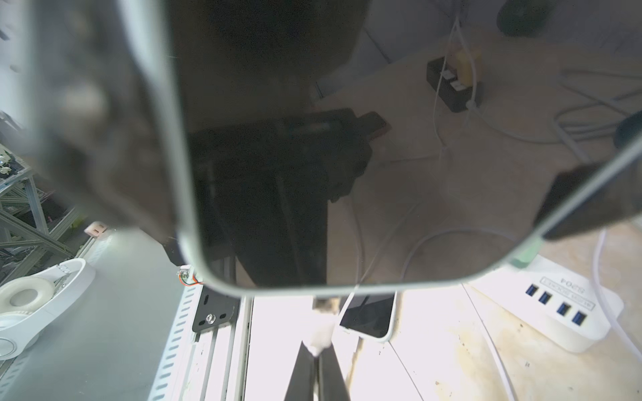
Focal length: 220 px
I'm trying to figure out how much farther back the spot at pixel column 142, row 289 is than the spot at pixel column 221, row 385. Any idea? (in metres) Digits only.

0.167

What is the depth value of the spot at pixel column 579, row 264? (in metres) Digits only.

0.219

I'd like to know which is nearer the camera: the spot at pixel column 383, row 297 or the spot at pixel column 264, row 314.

spot at pixel column 383, row 297

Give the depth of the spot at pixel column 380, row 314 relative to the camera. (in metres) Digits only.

0.244

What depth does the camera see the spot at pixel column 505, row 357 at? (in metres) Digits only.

0.197

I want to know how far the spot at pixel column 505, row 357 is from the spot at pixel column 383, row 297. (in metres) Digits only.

0.111

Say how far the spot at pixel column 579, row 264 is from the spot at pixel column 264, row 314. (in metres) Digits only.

0.349

